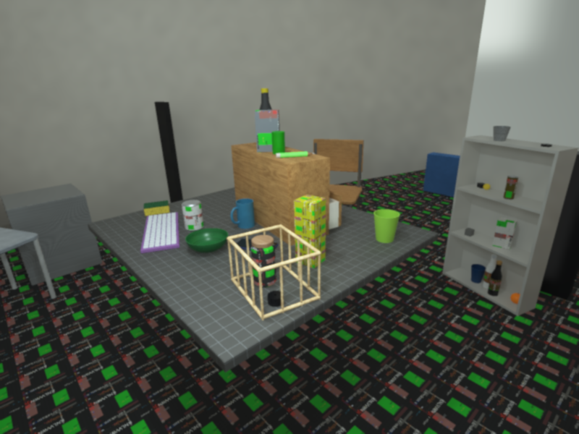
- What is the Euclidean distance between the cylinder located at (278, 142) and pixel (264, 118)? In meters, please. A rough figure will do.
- approx 0.1 m
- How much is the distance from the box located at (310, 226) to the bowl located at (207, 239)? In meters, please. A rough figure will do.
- Just about 0.4 m.
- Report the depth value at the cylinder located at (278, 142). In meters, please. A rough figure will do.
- Its depth is about 1.3 m.
